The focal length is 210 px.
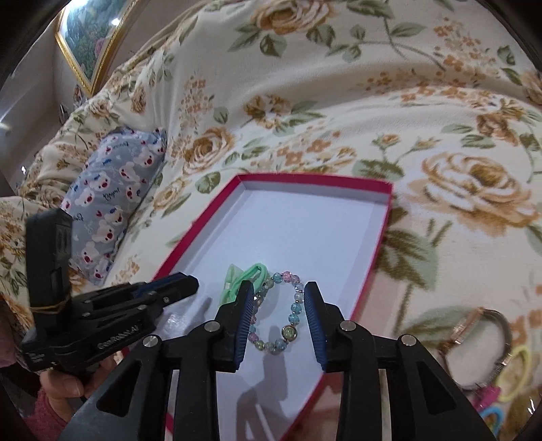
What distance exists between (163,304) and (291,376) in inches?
4.50

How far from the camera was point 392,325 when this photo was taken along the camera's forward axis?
0.391 ft

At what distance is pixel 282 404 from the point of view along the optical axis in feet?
0.371

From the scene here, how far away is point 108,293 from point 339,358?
0.200 m

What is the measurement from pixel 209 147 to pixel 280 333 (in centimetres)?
46.9

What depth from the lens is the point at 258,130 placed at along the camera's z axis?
1.340 ft

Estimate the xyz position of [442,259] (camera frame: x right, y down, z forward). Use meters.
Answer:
(0.132, 0.021, 0.124)

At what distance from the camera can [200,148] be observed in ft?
1.606

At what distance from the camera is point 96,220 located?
17.12 inches

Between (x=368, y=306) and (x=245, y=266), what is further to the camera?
(x=245, y=266)

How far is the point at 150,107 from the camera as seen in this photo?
0.532 meters

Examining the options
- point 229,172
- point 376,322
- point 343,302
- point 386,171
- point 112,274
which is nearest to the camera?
point 376,322

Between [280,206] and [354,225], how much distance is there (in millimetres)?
94

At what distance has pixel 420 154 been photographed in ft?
0.617

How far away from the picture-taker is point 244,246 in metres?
0.231

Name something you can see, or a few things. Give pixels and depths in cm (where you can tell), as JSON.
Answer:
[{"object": "rose-gold watch", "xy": [474, 336]}, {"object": "bracelet", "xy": [291, 312]}, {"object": "blue bear-print pillow", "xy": [111, 199], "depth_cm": 47.6}, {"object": "hair tie", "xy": [242, 278]}]

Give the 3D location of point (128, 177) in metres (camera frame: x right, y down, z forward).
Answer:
(-0.461, -0.173, 0.522)

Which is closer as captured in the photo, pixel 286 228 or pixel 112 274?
pixel 286 228
